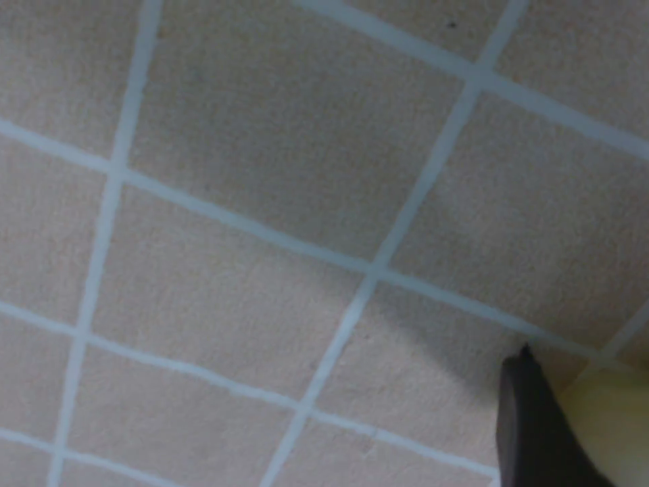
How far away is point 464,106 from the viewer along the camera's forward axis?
0.306ft

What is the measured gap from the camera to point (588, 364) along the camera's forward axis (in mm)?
117

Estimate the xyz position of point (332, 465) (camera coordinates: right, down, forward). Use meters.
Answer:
(0.002, 0.050, 0.139)

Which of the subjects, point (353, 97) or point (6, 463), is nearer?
point (353, 97)

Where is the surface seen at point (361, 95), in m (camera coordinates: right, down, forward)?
(0.006, -0.023, 0.094)

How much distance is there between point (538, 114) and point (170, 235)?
65mm

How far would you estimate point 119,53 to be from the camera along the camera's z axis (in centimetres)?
9.5

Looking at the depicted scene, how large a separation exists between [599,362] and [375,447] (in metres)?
0.05

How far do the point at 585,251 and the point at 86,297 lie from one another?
0.09 m

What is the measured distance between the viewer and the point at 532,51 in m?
0.09

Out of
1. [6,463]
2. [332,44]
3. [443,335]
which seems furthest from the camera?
[6,463]

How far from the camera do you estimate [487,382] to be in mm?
122

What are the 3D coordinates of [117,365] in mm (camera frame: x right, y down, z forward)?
(-42, 25, 129)

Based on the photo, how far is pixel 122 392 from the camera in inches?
5.23

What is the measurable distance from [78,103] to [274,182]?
3.3 centimetres

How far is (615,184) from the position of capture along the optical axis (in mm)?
97

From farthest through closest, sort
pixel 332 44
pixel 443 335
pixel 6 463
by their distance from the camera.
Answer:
pixel 6 463 → pixel 443 335 → pixel 332 44

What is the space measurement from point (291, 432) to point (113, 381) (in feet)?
0.13

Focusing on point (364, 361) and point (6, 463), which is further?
point (6, 463)

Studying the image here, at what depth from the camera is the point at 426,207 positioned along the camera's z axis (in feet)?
0.34

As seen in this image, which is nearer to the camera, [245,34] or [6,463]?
[245,34]

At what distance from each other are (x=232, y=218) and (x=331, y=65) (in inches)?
1.27

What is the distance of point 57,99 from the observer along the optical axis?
10.0 centimetres
